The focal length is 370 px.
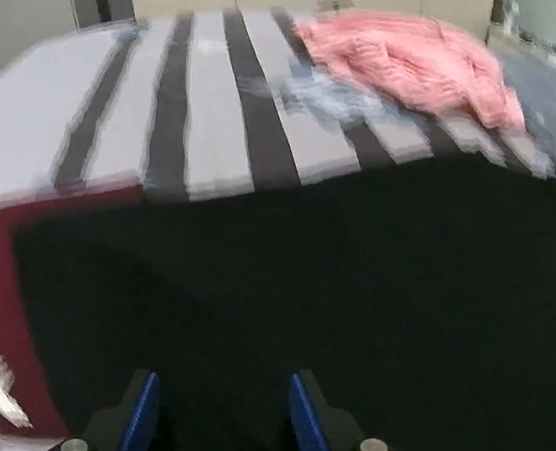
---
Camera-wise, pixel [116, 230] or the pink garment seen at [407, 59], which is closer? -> Pixel [116, 230].
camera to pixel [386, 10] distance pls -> ~52.3 inches.
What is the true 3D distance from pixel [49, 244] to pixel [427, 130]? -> ~15.1 inches.
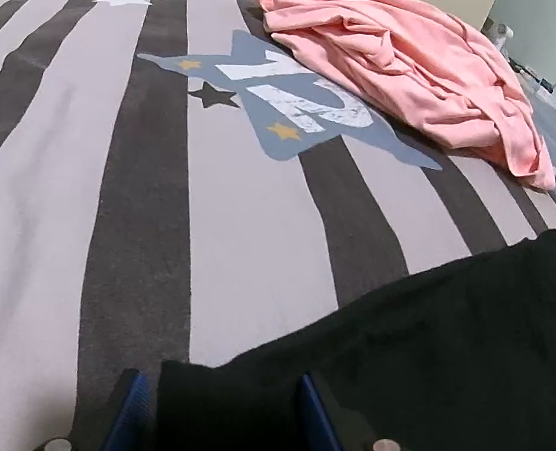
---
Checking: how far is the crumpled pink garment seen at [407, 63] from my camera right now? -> ~11.1 inches.
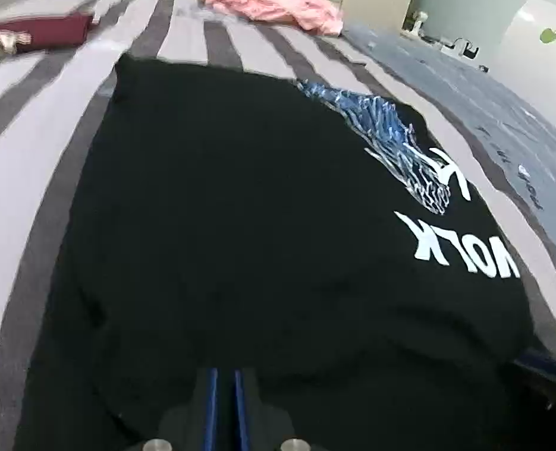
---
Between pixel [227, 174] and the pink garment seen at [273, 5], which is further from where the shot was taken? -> The pink garment seen at [273, 5].
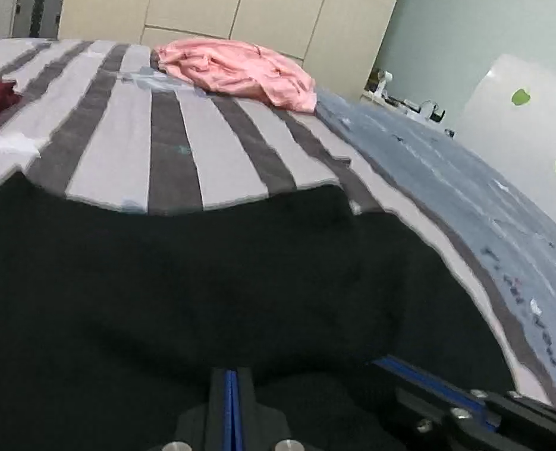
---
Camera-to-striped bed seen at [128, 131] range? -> ~14.2 inches.
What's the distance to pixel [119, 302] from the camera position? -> ~4.6 inches.
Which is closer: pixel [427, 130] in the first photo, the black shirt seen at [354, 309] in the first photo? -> The black shirt seen at [354, 309] in the first photo.
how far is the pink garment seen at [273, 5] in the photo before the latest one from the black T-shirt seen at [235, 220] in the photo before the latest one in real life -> ~29.5 inches.
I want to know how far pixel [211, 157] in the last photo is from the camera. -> ~14.0 inches.
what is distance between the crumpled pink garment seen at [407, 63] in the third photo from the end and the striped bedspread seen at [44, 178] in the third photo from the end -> ~11.2 inches.
